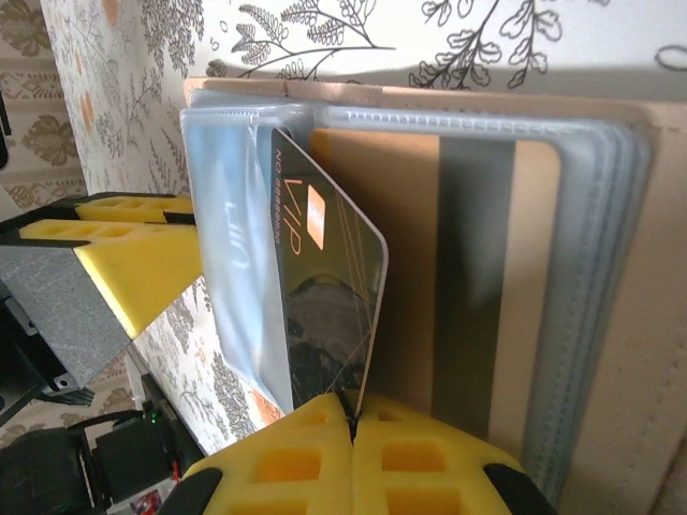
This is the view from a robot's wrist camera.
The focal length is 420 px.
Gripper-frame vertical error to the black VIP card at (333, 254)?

up 3.6 centimetres

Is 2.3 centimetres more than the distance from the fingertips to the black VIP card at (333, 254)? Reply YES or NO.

NO

